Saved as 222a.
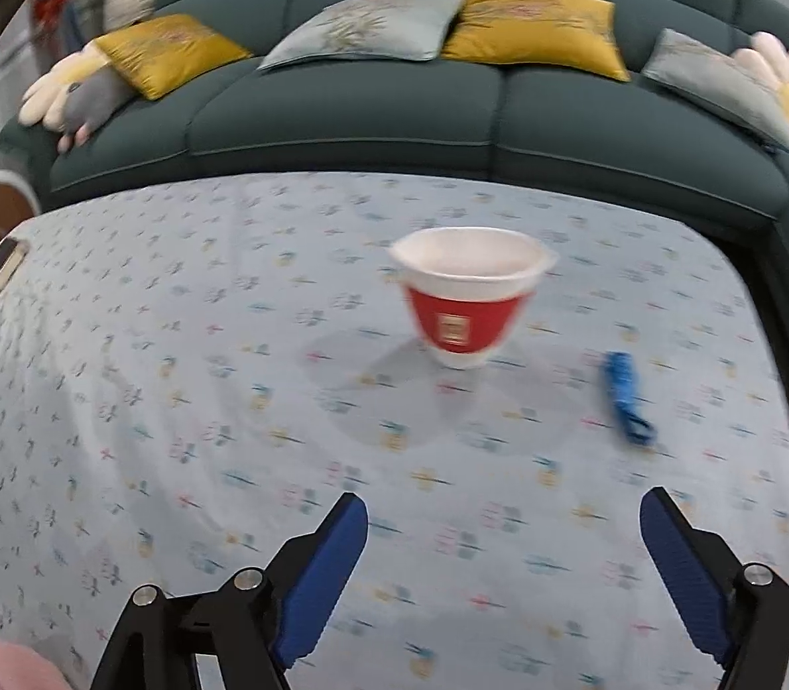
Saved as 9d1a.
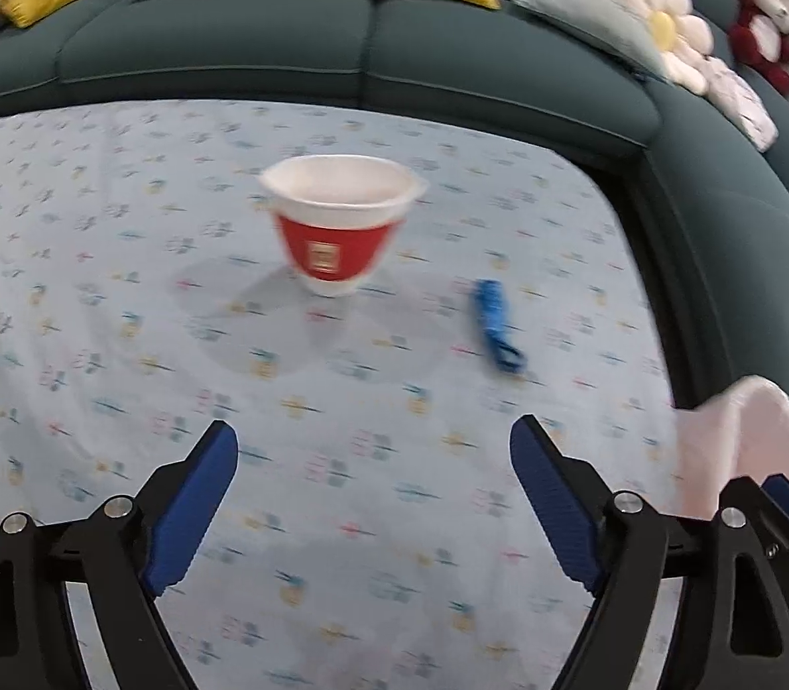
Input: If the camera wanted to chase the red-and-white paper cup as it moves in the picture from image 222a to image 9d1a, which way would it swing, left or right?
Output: left
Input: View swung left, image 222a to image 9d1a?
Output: no
